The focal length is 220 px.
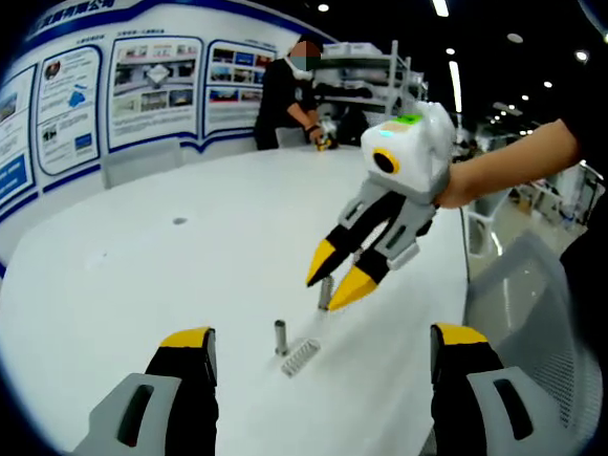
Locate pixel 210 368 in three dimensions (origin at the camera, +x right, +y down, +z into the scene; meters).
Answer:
(-0.041, 0.059, 0.074)

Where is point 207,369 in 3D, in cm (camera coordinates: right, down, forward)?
(-3.9, 5.5, 6.9)

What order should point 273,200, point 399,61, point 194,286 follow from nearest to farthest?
1. point 194,286
2. point 273,200
3. point 399,61

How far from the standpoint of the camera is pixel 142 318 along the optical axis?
9.31 inches

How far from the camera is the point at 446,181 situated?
0.585 ft

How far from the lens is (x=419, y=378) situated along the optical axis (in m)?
0.19

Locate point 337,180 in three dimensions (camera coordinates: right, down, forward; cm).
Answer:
(12.4, -17.9, 82.5)

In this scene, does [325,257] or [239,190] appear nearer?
[325,257]

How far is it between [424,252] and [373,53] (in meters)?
2.60

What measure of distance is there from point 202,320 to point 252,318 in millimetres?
68

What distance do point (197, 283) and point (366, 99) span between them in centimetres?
240.9

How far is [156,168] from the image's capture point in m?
0.87

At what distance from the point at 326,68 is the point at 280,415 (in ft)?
12.11

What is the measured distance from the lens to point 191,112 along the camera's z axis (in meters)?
1.79

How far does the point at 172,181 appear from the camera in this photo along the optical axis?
0.75 meters

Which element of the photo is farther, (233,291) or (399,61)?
(399,61)

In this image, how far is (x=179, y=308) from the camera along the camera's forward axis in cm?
26.7

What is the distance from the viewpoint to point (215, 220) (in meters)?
0.50

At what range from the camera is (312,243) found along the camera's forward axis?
0.44m

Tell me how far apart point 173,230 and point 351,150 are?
1.48 metres

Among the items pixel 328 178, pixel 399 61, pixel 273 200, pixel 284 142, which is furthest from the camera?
pixel 399 61

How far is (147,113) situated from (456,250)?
230.5 cm

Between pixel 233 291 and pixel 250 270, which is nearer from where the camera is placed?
pixel 233 291
